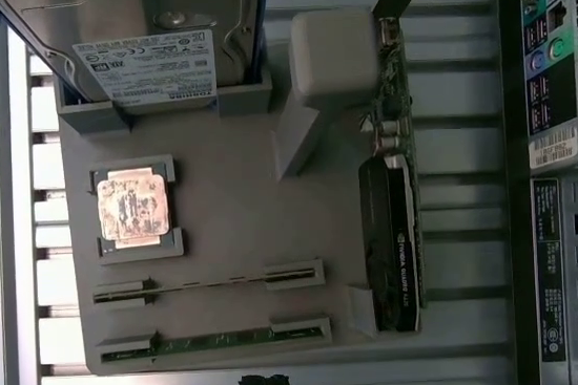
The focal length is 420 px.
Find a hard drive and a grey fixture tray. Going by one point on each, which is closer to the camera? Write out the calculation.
Hard drive: pixel (152, 42), depth ≈ 18.5 cm
Grey fixture tray: pixel (232, 227), depth ≈ 27.5 cm
Depths: 18.5 < 27.5
Closer: hard drive
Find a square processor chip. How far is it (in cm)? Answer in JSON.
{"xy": [135, 205], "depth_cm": 26.1}
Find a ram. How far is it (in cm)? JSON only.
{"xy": [222, 337], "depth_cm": 26.4}
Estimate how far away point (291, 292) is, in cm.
27.4
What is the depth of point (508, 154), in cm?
27.0
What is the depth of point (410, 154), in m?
0.203
